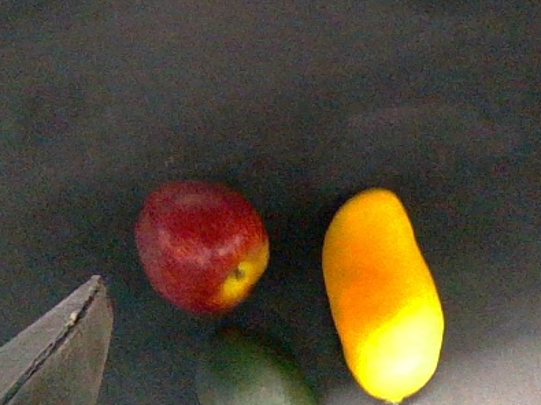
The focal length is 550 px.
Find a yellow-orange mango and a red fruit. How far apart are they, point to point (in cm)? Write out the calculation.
Yellow-orange mango: at (382, 293), depth ≈ 26.3 cm
Red fruit: at (202, 246), depth ≈ 27.7 cm
Gap across the image ≈ 9.1 cm
Depth gap = 27.7 - 26.3 = 1.4 cm
Total distance = sqrt(gap across the image^2 + depth gap^2) = sqrt(9.1^2 + 1.4^2) = 9.2 cm
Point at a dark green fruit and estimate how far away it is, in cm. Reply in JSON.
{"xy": [265, 404], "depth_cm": 25.7}
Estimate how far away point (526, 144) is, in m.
0.331
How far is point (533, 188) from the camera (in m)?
0.321
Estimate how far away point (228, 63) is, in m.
0.390
